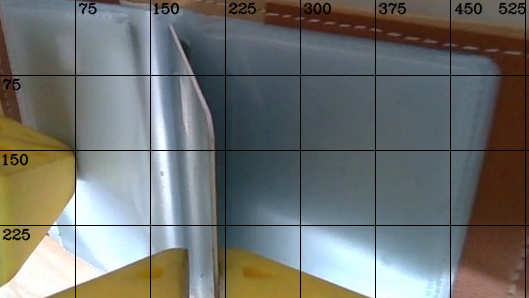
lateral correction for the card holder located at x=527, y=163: right 60 millimeters
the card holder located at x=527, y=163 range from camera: 84 millimeters
